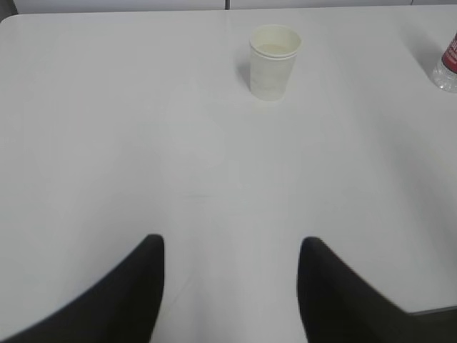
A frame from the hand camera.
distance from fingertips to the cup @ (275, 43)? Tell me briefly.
Straight-line range from the fingertips to the cup @ (275, 43): 43.5 cm.
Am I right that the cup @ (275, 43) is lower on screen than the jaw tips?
No.
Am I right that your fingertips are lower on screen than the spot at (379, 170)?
Yes.
